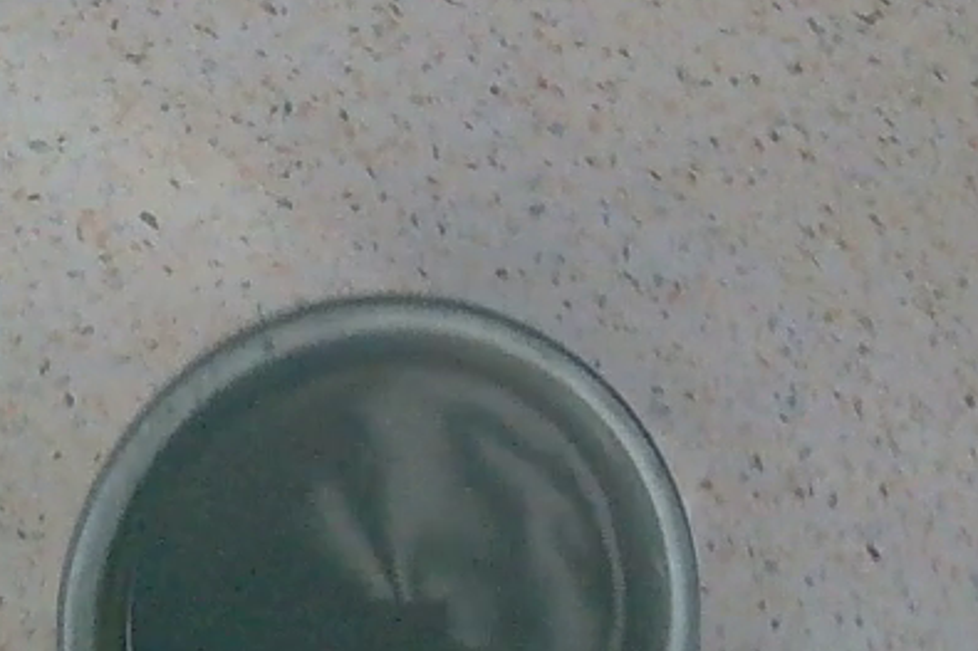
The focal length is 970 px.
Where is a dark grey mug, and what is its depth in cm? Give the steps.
Location: (382, 590)
Opposite edges: (60, 605), (696, 605)
Apparent span = 696 − 60 = 636 px
Actual span ≈ 7.5 cm
Depth = focal length × actual span ÷ apparent span = 970 × 7.5 ÷ 636 = 11.4 cm
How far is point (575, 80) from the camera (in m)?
0.243
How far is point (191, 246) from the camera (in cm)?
22.1
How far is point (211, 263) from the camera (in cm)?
22.2
